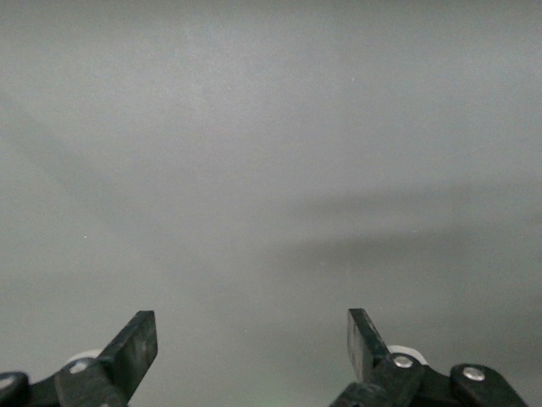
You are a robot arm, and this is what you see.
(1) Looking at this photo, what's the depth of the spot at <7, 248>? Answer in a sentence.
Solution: The depth is 55.1 centimetres.
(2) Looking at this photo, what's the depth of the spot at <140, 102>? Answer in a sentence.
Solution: The depth is 49.1 centimetres.
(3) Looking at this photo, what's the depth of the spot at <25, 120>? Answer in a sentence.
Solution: The depth is 50.1 centimetres.
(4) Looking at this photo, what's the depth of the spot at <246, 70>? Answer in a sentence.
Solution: The depth is 47.7 centimetres.
